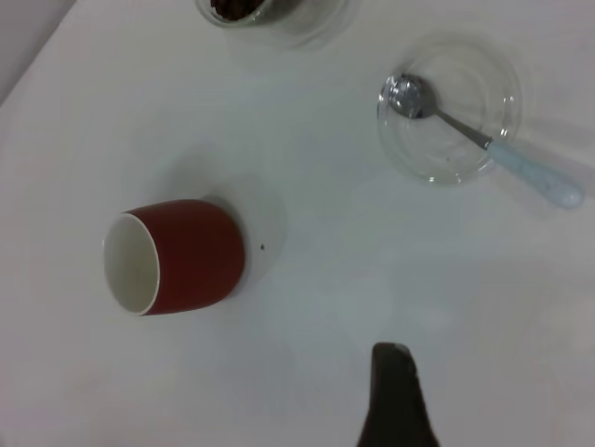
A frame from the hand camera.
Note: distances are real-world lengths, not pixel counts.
Prompt: What's the straight distance from the spot at (492,172) over to the spot at (418,79)?
Response: 2.9 inches.

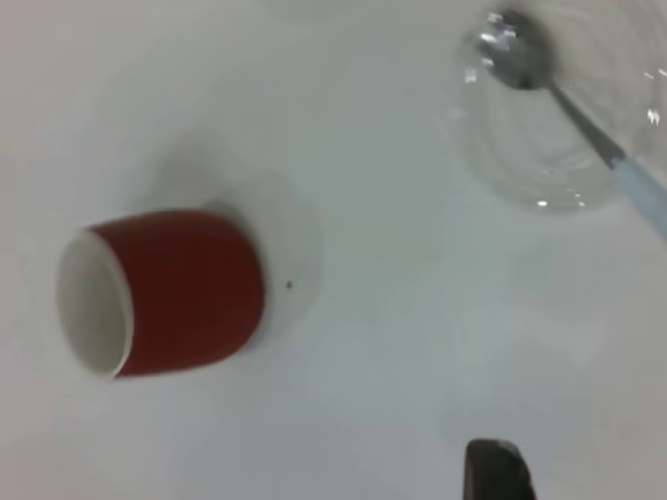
Prompt: What's the straight distance from the spot at (35,355) over to the spot at (435,31)?
Response: 19.0 inches.

